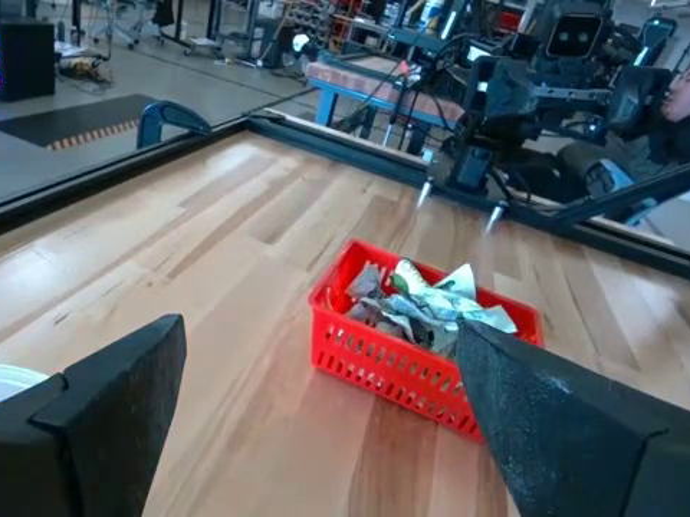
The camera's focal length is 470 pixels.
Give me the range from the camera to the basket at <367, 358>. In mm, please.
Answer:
Approx. 298mm
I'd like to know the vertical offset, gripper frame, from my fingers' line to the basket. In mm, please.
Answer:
104mm down
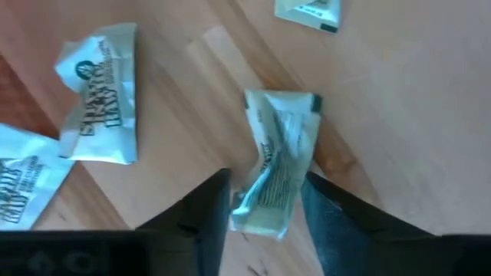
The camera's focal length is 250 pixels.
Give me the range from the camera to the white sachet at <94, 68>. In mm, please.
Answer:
Approx. 103mm
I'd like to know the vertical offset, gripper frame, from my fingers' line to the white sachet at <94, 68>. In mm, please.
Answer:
48mm up
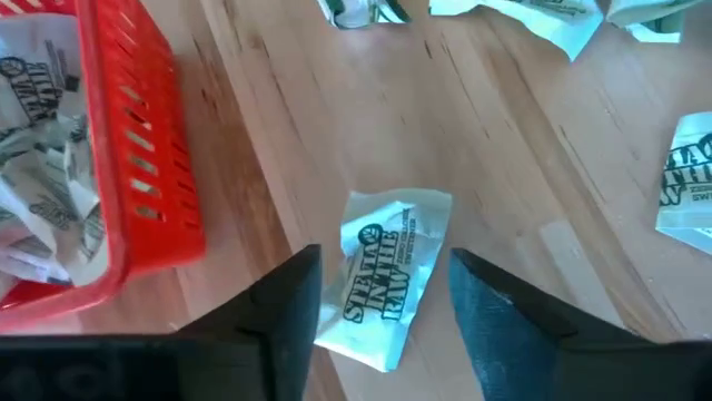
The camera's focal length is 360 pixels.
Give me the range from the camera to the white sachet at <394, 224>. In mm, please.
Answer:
Approx. 116mm
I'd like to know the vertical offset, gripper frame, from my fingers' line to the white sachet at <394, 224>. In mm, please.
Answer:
10mm up
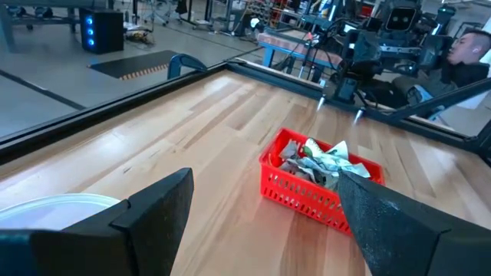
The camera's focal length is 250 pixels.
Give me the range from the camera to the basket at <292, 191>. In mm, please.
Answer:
Approx. 297mm
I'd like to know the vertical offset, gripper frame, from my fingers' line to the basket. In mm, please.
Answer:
103mm down
